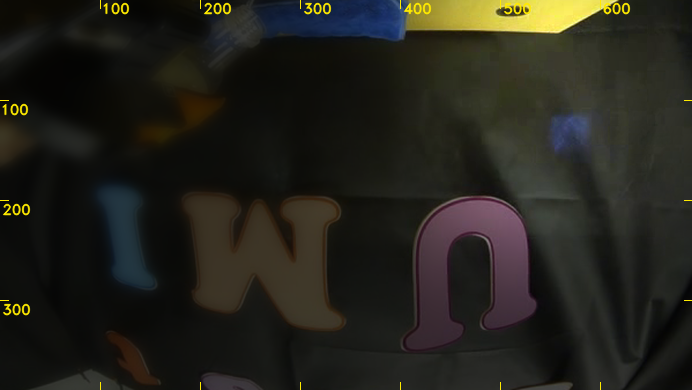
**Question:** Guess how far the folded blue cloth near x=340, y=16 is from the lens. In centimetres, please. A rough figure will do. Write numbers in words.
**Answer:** forty-one centimetres

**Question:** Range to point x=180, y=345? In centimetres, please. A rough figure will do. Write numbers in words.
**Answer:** eighty-three centimetres

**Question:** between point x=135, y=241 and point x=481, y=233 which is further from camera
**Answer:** point x=135, y=241

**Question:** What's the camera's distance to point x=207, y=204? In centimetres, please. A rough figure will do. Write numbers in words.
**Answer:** seventy centimetres

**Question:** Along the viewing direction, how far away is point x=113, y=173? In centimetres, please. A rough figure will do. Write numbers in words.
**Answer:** seventy-three centimetres

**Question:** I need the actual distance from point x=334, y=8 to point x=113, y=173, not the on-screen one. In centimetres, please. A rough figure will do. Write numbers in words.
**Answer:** sixty-five centimetres

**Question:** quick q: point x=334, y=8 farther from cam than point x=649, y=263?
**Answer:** no

